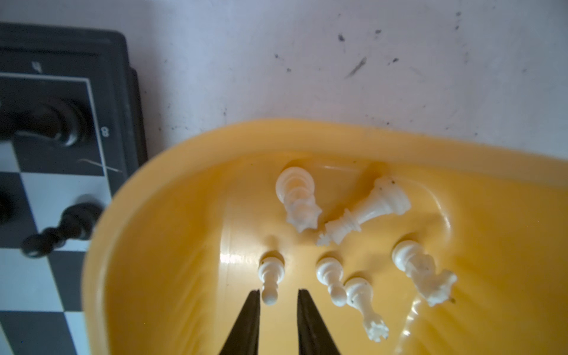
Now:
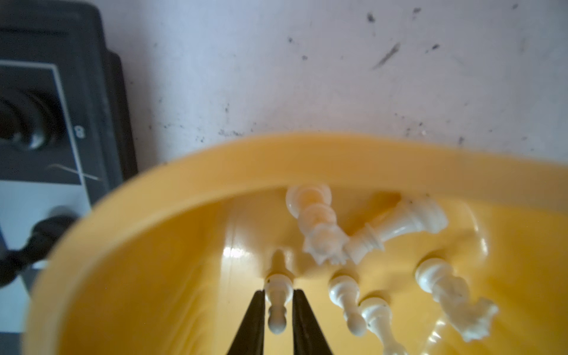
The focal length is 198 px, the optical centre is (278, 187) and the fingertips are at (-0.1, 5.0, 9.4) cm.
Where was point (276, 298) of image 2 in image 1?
[269, 276]
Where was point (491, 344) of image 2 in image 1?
[458, 314]
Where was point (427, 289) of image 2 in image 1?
[402, 268]
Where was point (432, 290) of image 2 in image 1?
[405, 267]
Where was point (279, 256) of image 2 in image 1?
[271, 241]
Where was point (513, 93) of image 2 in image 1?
[462, 96]
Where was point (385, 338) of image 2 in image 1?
[365, 310]
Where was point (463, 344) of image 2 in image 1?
[433, 315]
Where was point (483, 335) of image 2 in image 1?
[444, 299]
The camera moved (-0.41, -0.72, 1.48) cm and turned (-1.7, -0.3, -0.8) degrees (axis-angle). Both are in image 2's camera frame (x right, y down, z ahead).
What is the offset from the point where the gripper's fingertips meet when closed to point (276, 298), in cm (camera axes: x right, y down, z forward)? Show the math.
Match in image 1: (269, 276)
Lens distortion: small
Corrected for the turn = (269, 276) rotated by (1.7, 0.3, 0.8) degrees = (269, 269)
Shift in y = 269 - 298 = -29 px
Pixels from centre = 269 - 187 = 82 px
Depth = (focal length · move down - pixels from centre · move ahead) / shift = (198 · (-0.72) - 82 · 1.48) / (-29) = (-142.56 - 121.36) / (-29) = -263.92 / (-29) = 9.1 cm
Right of the camera ≈ -0.1 cm
Down from the camera ≈ 4.8 cm
Offset = (right, down, depth) - fingertips = (-0.1, 4.8, 9.1) - (-0.1, 5.0, 9.4) = (0.0, -0.2, -0.3) cm
Would closing now pinch that exact spot? yes
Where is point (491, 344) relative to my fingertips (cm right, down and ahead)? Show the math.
Match in image 1: (458, 314)
Lens distortion: small
Corrected for the turn = (458, 314) rotated by (1.7, 0.3, 0.8) degrees = (455, 309)
Shift in x = 455 - 491 = -36 px
Pixels from centre = 455 - 278 = 177 px
Depth = (focal length · move right - pixels from centre · move ahead) / shift = (198 · (-0.41) - 177 · 1.48) / (-36) = (-81.18 - 261.96) / (-36) = -343.14 / (-36) = 9.5 cm
Right of the camera ≈ 10.3 cm
Down from the camera ≈ 7.1 cm
Offset = (right, down, depth) - fingertips = (10.3, 7.1, 9.5) - (-0.1, 5.0, 9.4) = (10.4, 2.1, 0.1) cm
Would closing now pinch that exact spot? no
